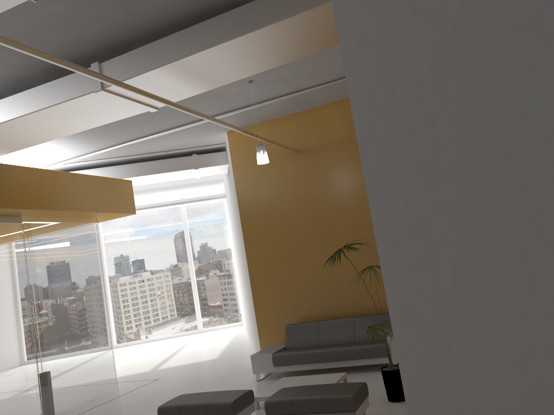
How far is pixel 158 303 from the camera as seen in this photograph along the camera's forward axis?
17318 millimetres

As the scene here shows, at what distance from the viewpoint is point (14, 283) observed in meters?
8.24

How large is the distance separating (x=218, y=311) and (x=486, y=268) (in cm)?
1692

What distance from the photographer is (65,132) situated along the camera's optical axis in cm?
703

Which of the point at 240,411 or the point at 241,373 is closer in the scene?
the point at 240,411

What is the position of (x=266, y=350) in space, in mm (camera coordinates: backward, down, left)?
(-8803, 2425, 173)

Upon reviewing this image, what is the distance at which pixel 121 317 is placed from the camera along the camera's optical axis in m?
17.1

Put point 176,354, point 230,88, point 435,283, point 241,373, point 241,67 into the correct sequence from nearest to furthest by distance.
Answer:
point 435,283, point 241,67, point 230,88, point 241,373, point 176,354

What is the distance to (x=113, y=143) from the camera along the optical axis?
9.62 meters

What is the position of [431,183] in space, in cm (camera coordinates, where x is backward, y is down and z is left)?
(-130, -6, -39)

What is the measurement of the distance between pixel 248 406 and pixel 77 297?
4669 millimetres

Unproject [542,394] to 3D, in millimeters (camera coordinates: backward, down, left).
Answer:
(-962, 349, -494)

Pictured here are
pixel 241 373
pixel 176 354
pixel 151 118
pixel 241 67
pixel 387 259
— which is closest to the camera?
pixel 387 259

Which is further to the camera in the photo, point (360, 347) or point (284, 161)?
point (284, 161)

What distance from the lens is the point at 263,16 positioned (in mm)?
4944

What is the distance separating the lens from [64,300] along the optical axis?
9.07 m

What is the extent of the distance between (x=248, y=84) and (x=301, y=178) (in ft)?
7.71

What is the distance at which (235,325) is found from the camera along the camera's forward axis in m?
17.5

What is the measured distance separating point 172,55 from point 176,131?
4.17 metres

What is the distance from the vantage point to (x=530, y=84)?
2.82 feet

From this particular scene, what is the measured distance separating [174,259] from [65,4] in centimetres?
1334

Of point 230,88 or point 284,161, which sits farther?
point 284,161

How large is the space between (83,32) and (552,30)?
214 inches
